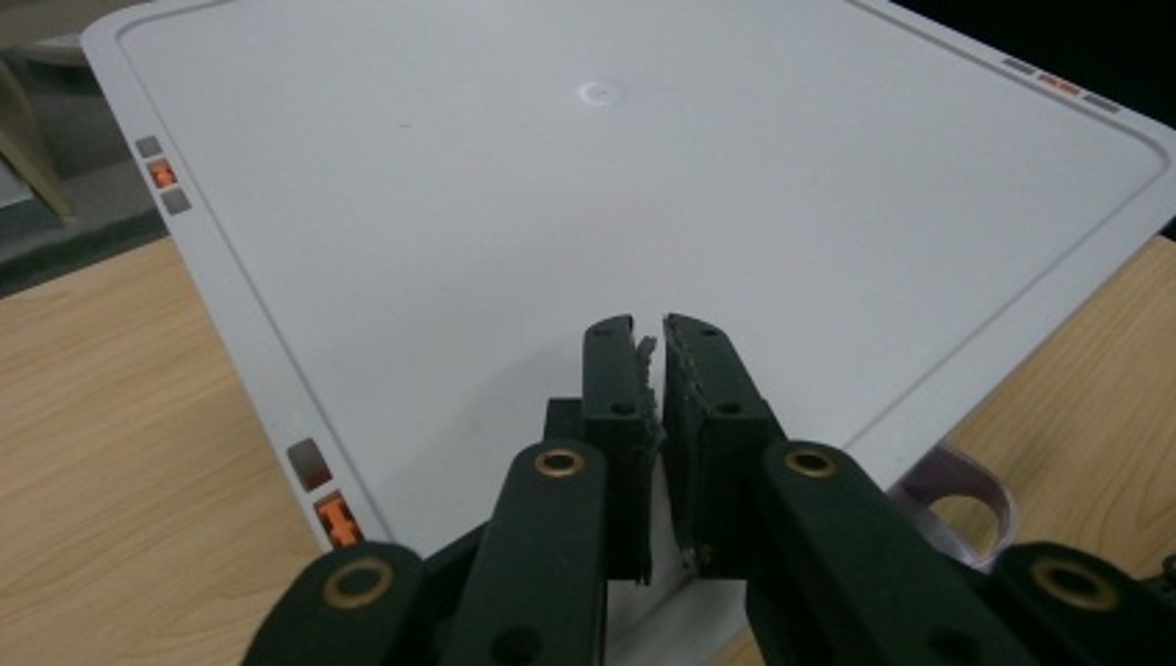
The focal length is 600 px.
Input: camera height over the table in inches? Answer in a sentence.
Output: It's 10.5 inches up.
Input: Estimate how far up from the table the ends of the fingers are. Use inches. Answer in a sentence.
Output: The drop is 6.8 inches.
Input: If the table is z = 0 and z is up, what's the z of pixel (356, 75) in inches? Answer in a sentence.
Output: It's 6.7 inches up.
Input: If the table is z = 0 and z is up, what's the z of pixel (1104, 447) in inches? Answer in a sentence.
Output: Its height is 0.0 inches.
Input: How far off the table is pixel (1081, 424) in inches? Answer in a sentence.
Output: Its height is 0.0 inches.
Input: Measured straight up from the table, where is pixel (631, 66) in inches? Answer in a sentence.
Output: Its height is 6.7 inches.
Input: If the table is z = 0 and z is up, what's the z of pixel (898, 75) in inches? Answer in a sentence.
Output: It's 6.7 inches up.
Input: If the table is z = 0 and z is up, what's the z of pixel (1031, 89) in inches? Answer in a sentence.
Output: Its height is 6.7 inches.
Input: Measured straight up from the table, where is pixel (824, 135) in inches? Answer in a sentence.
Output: Its height is 6.7 inches.
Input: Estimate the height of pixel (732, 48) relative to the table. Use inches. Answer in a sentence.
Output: Its height is 6.7 inches.
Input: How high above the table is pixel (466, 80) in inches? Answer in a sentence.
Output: Its height is 6.6 inches.
